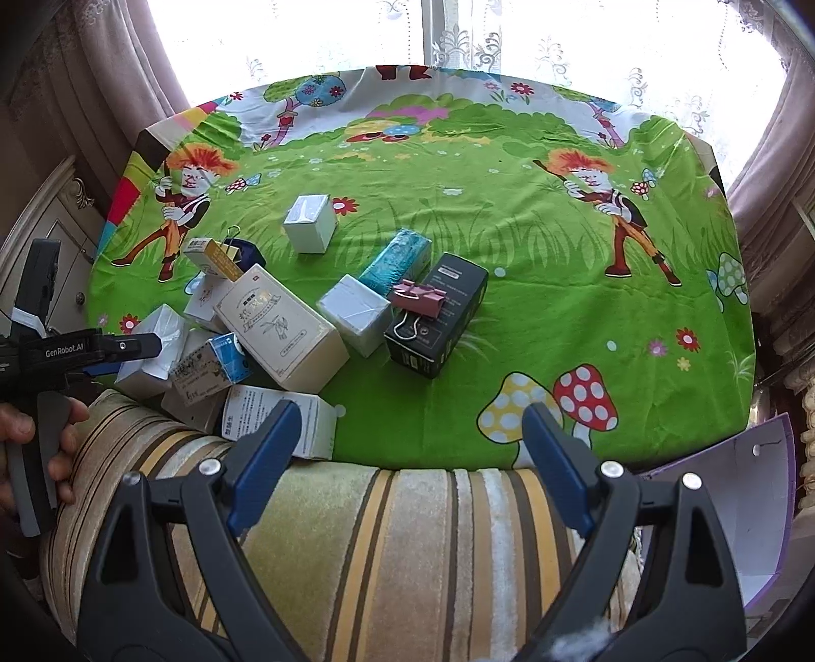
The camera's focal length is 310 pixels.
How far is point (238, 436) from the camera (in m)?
0.17
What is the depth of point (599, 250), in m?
0.28
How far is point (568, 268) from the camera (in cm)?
27.3
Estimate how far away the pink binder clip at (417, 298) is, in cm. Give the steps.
True span ≈ 3.4 cm
Opposite edges: (392, 290), (442, 306)
Span in pixels = √((442 - 392)² + (306 - 290)²) = 52 px
Depth = focal length · true span / span in pixels = 310 · 3.4 / 52 = 20.3 cm
